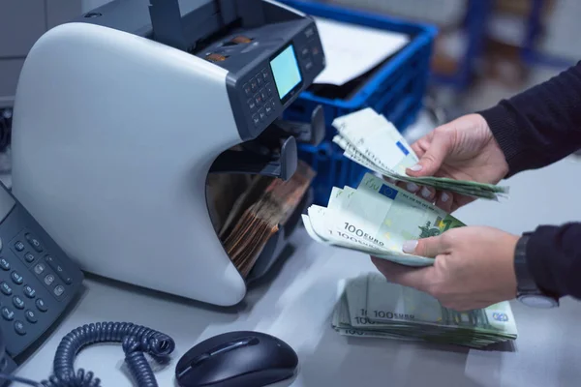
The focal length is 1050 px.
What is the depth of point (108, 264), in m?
0.913
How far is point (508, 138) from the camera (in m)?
0.995
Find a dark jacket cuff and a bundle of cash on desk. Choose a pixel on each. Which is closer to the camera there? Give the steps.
Dark jacket cuff: pixel (506, 136), depth ≈ 99.6 cm
Bundle of cash on desk: pixel (415, 315), depth ≈ 89.7 cm
Compare the depths: 89.7 < 99.6
Answer: bundle of cash on desk
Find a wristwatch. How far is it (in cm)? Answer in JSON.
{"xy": [528, 281], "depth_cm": 79.6}
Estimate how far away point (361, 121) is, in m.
0.973
